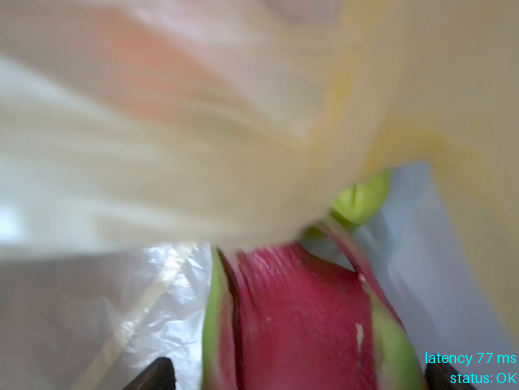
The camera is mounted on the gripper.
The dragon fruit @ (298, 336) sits 1.6 centimeters from the gripper's fingertips.
